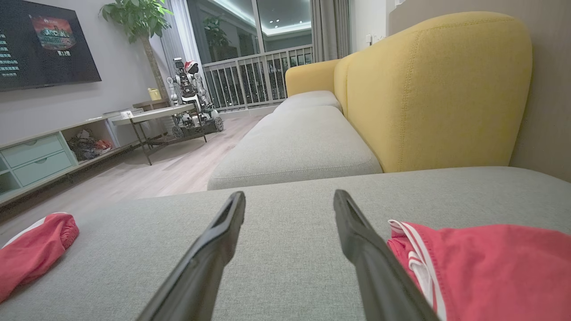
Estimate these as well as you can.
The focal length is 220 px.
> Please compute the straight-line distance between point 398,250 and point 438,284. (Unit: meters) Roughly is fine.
0.05 meters
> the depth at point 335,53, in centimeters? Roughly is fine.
338 centimeters
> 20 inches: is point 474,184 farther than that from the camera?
No
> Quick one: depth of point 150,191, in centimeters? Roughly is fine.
156 centimeters
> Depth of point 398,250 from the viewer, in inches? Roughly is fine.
10 inches
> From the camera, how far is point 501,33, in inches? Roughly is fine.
17 inches
